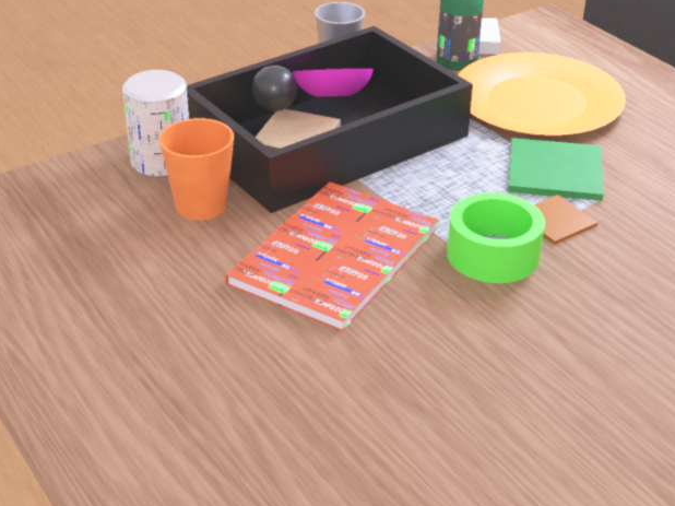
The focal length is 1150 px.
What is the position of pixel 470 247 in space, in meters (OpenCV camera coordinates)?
(0.139, -0.006, 1.212)

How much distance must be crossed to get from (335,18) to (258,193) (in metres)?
0.38

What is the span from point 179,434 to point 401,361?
230mm

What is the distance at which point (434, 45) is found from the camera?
5.489 feet

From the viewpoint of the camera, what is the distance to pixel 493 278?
1.22 metres

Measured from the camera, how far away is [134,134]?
135.3 cm

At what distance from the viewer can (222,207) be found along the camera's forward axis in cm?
131.9

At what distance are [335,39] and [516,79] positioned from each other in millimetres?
259

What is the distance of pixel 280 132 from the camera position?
55.34 inches

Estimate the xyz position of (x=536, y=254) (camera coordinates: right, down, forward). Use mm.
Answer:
(212, 1, 1230)

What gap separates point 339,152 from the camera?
134.1cm

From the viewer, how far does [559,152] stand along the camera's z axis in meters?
1.42

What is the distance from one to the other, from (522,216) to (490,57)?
1.372 ft

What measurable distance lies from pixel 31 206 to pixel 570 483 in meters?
0.70

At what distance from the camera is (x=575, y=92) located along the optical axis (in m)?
1.56

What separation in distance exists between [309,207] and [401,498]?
42.8 cm

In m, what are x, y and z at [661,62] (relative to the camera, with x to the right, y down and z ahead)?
(0.457, -0.268, 1.636)

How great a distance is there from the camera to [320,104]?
152.4 centimetres
